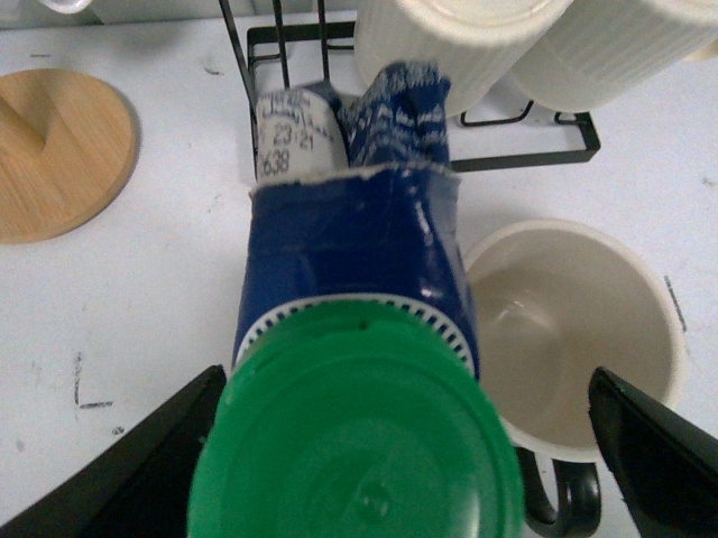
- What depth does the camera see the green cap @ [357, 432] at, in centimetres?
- 5.5cm
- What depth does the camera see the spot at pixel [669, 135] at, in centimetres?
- 31.3cm
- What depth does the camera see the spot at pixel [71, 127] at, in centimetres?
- 27.9cm
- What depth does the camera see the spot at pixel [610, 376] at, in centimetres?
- 9.3cm
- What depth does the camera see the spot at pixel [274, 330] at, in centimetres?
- 6.4cm
